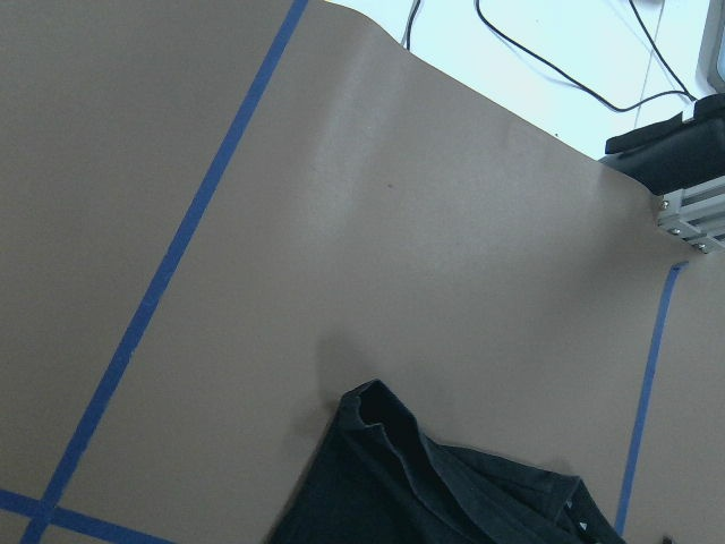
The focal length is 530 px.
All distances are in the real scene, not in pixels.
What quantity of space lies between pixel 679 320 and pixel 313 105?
1.234ft

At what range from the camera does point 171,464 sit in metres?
0.327

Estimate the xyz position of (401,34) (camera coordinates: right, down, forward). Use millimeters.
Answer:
(41, -258, 566)

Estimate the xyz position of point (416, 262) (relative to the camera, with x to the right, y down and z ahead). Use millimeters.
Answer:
(41, -10, 405)

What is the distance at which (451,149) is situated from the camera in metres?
0.434

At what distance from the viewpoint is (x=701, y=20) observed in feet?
2.402

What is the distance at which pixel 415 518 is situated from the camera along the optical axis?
366 millimetres

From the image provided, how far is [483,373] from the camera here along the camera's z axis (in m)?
0.406

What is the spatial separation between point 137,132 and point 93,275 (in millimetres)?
102

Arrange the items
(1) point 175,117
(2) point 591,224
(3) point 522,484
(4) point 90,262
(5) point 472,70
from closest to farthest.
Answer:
(4) point 90,262 → (1) point 175,117 → (3) point 522,484 → (2) point 591,224 → (5) point 472,70

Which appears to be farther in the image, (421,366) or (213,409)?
(421,366)

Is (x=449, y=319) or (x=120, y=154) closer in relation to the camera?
(x=120, y=154)

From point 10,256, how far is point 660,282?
1.681ft

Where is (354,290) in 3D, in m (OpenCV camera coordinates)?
(-0.007, 0.011, 0.385)

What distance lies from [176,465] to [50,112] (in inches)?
9.46

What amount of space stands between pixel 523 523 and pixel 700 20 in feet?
2.391

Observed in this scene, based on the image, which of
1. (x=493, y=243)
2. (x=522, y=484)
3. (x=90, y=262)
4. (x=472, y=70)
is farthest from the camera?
(x=472, y=70)

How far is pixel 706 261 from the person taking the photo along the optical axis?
503 mm

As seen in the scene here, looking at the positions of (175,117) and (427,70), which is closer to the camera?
(175,117)

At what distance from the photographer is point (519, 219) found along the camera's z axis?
0.443 metres

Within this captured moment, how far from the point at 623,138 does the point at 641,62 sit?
238 millimetres

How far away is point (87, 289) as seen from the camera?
0.330 metres

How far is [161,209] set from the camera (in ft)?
1.156
